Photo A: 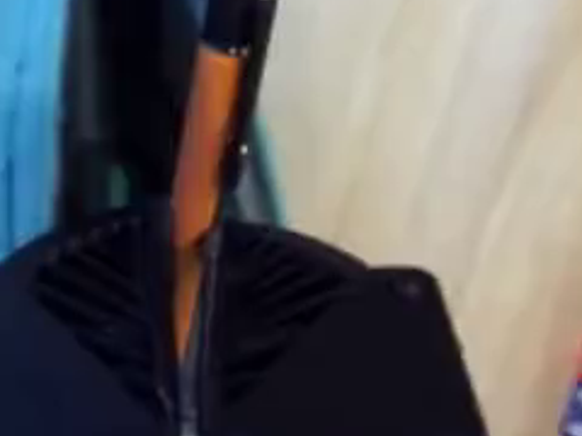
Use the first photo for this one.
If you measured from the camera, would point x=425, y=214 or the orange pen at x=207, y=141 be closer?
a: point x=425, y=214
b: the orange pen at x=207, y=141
b
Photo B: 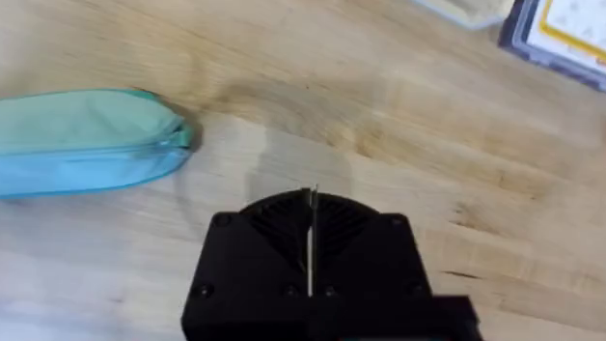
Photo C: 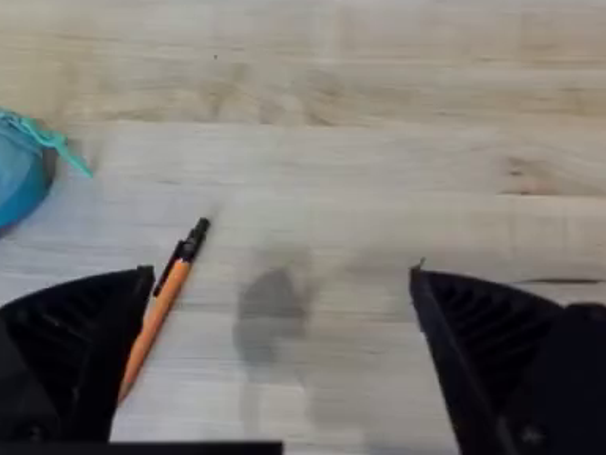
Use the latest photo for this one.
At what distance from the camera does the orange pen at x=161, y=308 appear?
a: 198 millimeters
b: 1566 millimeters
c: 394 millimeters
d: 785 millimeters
c
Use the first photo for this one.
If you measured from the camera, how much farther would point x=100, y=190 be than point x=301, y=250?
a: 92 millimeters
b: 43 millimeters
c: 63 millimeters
a
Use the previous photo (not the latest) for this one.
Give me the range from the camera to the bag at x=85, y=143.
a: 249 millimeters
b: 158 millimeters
a
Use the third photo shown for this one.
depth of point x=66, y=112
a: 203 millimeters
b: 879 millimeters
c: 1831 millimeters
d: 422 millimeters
d
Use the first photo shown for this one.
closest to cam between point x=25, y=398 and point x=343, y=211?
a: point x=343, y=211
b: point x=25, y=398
b
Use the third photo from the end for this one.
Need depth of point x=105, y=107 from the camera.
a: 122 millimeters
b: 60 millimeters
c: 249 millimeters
c
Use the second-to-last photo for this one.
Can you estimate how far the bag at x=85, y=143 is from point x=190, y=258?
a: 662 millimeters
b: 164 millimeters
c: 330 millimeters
b
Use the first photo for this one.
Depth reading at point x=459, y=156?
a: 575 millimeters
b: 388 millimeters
b
